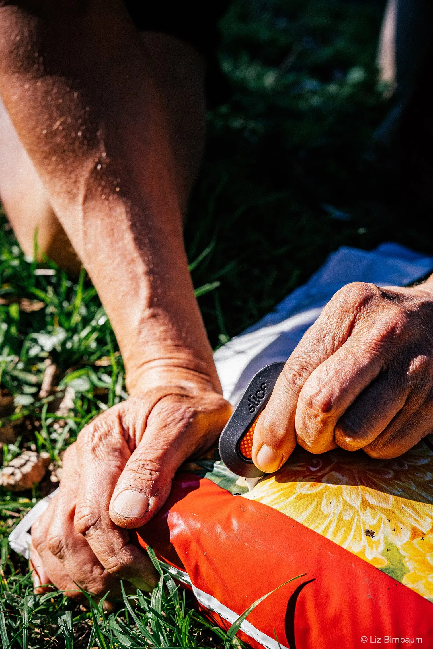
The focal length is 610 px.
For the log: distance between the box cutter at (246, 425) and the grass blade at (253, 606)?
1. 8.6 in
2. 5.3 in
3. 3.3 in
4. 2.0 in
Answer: 3. 3.3 in
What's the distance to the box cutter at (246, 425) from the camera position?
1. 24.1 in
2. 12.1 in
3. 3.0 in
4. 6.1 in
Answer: 2. 12.1 in
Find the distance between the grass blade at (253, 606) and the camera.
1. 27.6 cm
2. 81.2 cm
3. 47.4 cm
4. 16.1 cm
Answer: 1. 27.6 cm
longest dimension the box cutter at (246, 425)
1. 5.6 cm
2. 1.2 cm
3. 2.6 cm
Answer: 1. 5.6 cm
